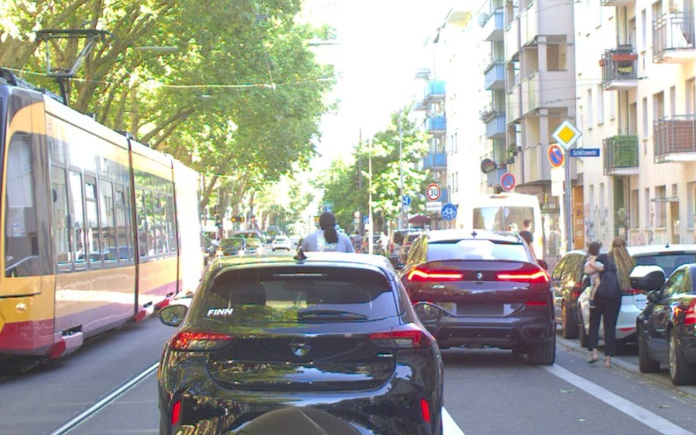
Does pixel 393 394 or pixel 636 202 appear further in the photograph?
pixel 636 202

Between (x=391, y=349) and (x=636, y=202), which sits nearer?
(x=391, y=349)

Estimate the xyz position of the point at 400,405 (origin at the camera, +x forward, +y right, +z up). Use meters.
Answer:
(12.32, 0.30, -1.05)

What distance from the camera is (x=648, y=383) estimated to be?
23.8m

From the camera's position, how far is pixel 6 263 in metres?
23.9

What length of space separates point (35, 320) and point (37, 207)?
4.64ft

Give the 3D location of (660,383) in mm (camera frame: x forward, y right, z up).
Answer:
(24029, 3441, -1811)

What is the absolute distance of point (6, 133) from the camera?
24356 millimetres

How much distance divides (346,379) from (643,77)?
57291 millimetres

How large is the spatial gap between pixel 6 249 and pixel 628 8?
170ft

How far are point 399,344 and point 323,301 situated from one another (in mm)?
584

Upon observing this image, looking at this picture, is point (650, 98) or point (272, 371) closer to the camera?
point (272, 371)

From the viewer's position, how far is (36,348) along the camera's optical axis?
24.6 metres

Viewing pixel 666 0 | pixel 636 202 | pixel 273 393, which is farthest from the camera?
pixel 636 202

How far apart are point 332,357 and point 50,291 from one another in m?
12.7

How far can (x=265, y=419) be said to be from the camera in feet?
40.1

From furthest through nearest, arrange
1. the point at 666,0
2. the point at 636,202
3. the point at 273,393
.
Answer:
the point at 636,202
the point at 666,0
the point at 273,393

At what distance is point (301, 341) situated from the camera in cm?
1222

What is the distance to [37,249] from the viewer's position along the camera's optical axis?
24168 mm

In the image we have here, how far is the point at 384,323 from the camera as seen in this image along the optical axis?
40.8 ft

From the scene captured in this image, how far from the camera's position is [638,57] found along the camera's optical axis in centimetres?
6843

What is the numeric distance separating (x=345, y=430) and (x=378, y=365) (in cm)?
42

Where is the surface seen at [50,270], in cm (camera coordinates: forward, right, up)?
(2470, -336, -60)
